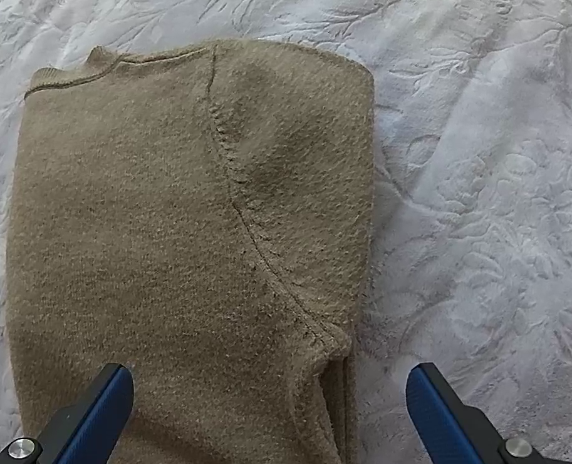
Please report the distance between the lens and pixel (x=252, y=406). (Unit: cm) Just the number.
15.9
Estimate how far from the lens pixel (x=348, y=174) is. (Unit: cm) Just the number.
17.1
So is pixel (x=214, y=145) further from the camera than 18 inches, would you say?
No.
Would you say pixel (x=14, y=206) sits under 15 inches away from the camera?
Yes.
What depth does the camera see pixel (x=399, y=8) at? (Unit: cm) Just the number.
24.0
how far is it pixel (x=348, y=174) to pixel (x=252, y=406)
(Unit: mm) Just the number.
112
